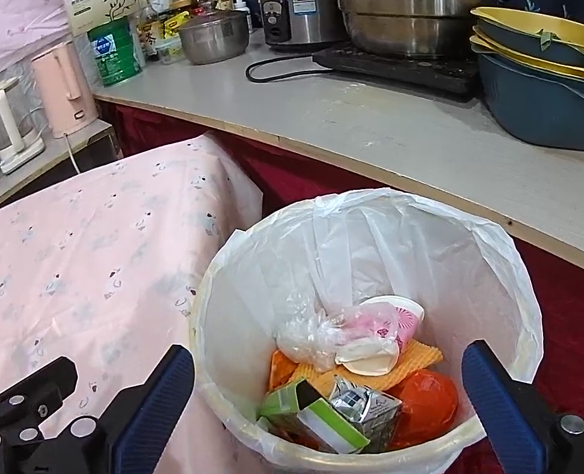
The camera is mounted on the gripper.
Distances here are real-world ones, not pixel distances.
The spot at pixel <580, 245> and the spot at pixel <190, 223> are 366 mm apart.
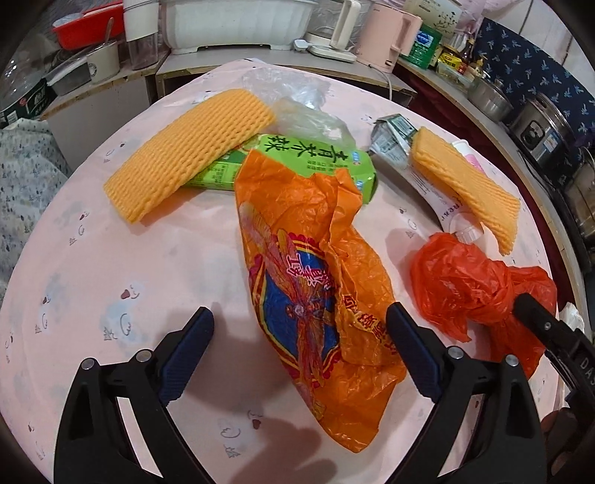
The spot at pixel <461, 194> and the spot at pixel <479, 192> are 30 mm apart.
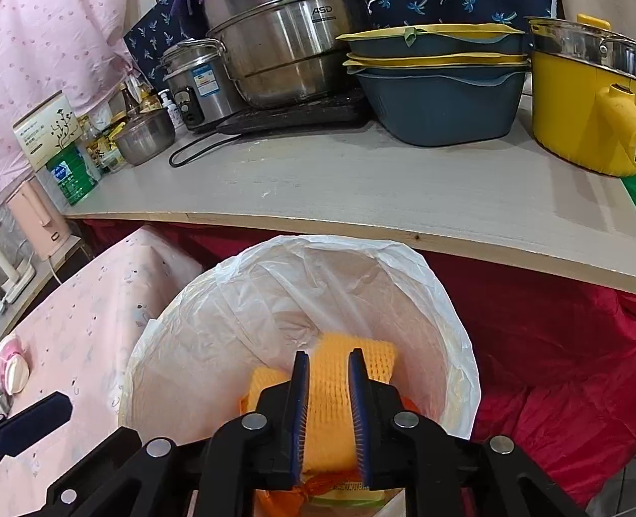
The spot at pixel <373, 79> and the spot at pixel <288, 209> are 173 mm apart.
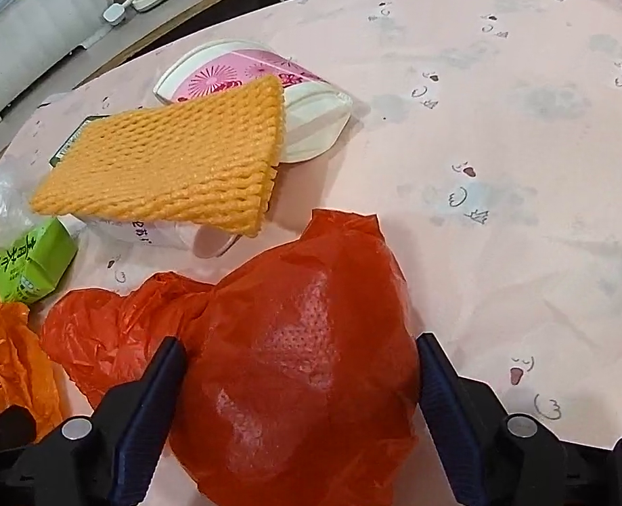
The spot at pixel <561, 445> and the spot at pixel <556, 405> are 57 mm apart.
